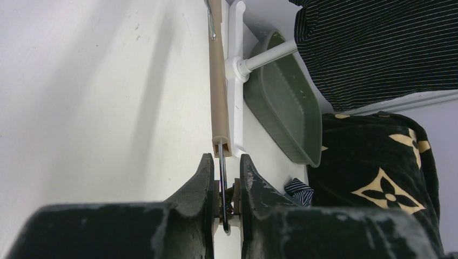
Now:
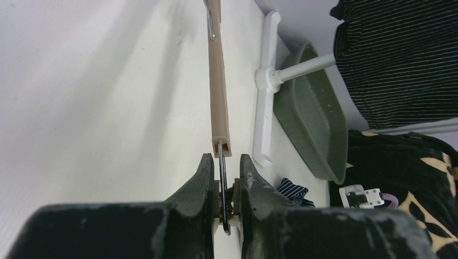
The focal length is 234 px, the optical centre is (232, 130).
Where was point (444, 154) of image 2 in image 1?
[410, 130]
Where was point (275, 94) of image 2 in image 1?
[244, 84]
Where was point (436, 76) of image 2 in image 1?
[389, 55]
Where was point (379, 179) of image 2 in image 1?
[352, 159]
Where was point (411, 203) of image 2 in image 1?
[382, 178]
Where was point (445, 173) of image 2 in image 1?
[411, 147]
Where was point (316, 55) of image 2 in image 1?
[283, 41]
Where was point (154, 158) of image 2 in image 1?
[118, 158]
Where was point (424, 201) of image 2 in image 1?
[393, 175]
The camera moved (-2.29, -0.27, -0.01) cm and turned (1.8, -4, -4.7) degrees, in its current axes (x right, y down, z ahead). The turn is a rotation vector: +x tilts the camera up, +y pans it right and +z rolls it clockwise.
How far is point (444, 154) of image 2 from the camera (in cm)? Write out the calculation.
In image 1: (410, 130)
Lens distortion: small
Without the rotation = (410, 130) rotated by (-1.8, 4, 4.7) degrees = (437, 154)
Shift in x = 437 - 444 = -7 px, too small to triangulate
Depth ≈ 64.9 cm
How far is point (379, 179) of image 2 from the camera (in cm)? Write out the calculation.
In image 1: (352, 159)
Lens distortion: small
Without the rotation = (352, 159) rotated by (-1.8, 4, 4.7) degrees = (371, 179)
Shift in x = 371 - 379 = -8 px, too small to triangulate
Depth ≈ 62.8 cm
